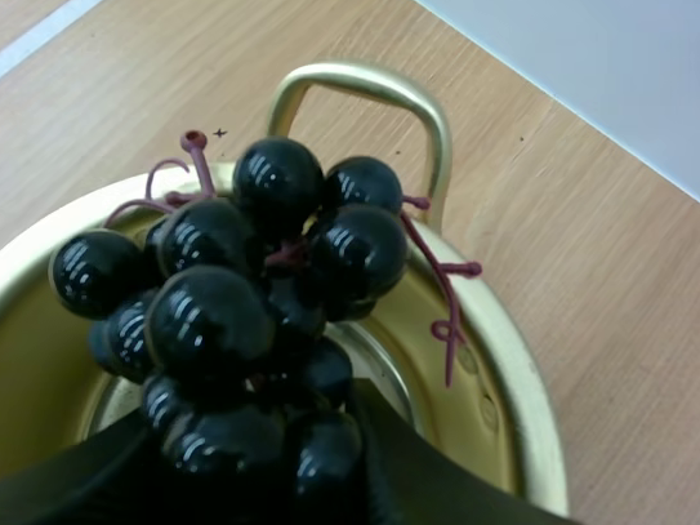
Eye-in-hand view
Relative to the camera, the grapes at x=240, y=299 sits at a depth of 80 millimetres.
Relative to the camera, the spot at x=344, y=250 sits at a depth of 90 millimetres.
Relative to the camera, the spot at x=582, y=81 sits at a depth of 232 millimetres.
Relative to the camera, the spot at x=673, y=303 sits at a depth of 204 millimetres.
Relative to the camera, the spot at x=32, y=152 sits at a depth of 216 millimetres.
